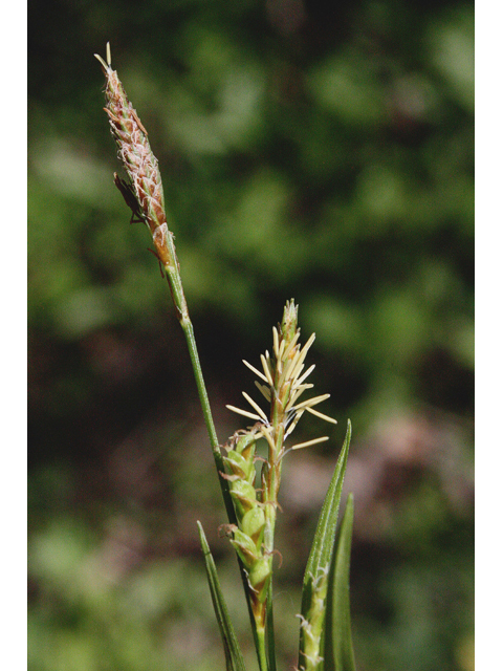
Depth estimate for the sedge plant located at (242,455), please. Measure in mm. 105 millimetres
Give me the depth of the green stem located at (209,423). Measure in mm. 104 millimetres
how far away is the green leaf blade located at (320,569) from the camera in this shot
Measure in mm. 111 millimetres
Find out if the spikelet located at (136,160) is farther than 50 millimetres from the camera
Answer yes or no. yes
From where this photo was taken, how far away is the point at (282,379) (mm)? 105 millimetres
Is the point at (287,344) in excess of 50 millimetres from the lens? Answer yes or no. yes
